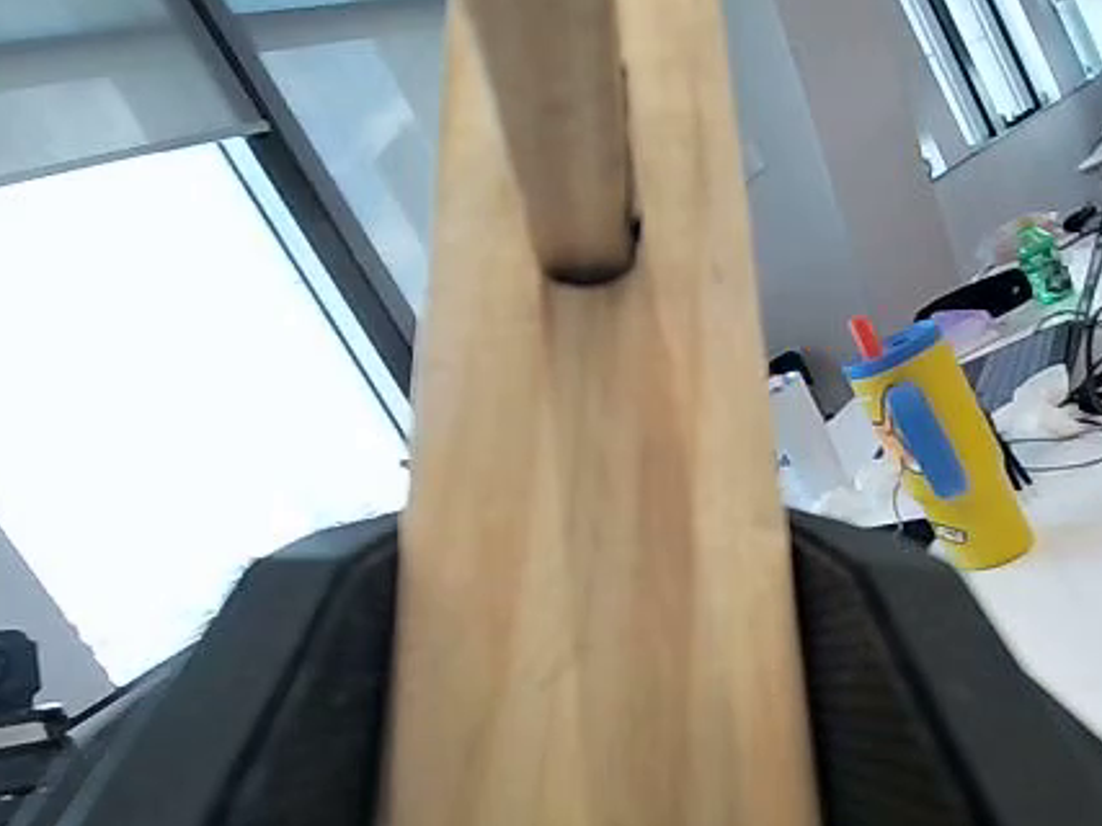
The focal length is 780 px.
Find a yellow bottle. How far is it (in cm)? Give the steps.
Location: (927, 416)
Edges: (888, 340), (1004, 562)
Size in pixels = sqrt((1004 - 888)^2 + (562 - 340)^2) = 250 px
True size: about 21.6 cm
Distance = focal length * true size / size in pixels = 780 * 21.6 / 250 = 67.4 cm
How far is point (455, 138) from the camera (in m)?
0.10
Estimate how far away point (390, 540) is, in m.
0.08
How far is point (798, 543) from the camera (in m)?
0.08
